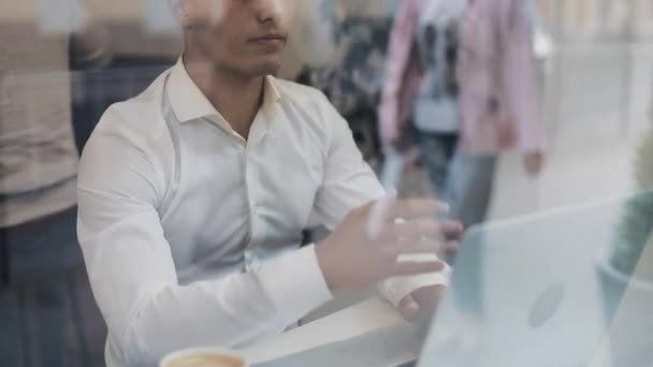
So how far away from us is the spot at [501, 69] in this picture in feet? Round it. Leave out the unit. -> 6
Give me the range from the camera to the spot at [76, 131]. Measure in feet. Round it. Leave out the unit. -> 5
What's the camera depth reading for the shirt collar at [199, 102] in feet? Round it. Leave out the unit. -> 5
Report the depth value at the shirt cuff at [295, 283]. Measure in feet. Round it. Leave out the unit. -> 5
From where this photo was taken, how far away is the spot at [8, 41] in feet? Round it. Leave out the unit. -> 5
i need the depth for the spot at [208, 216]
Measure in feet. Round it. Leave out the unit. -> 5
